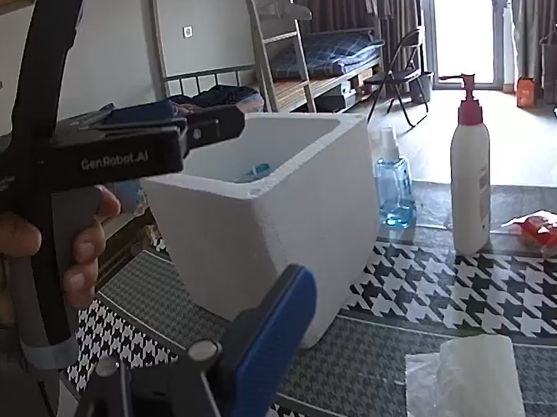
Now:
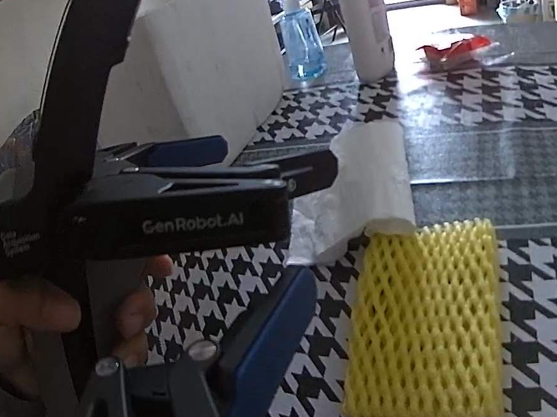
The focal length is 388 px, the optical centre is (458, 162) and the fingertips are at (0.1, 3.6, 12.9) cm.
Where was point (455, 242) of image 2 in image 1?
out of view
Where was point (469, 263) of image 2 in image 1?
out of view
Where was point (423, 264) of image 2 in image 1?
out of view
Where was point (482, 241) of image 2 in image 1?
out of view
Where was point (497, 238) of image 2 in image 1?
out of view
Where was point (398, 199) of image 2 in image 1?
out of view
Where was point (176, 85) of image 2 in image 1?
[282, 263]
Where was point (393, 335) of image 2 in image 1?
out of view
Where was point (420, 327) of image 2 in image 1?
out of view
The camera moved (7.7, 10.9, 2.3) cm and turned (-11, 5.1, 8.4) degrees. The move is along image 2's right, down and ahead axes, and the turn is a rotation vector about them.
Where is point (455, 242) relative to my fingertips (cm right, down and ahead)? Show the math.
Same point in image 1: out of view, so can't triangulate
Depth by eye: about 20.0 cm
Right of the camera = (x - centre x) * depth / focal length = (455 - 458) * 20.0 / 388 = -0.2 cm
Down from the camera = (y - centre y) * depth / focal length = (242 - 162) * 20.0 / 388 = 4.1 cm
From the fingertips = (right, down, depth) - fingertips = (-0.2, 4.1, 20.0) - (0.1, 3.6, 12.9) = (-0.3, 0.5, 7.1) cm
Would closing now pinch that exact spot? no
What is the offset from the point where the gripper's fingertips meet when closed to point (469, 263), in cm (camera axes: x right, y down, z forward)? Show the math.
Same point in image 1: out of view, so can't triangulate
Depth by eye: about 18.8 cm
Right of the camera = (x - centre x) * depth / focal length = (469 - 458) * 18.8 / 388 = 0.5 cm
Down from the camera = (y - centre y) * depth / focal length = (263 - 162) * 18.8 / 388 = 4.9 cm
From the fingertips = (right, down, depth) - fingertips = (0.5, 4.9, 18.8) - (0.1, 3.6, 12.9) = (0.4, 1.3, 5.9) cm
Would closing now pinch that exact spot? no
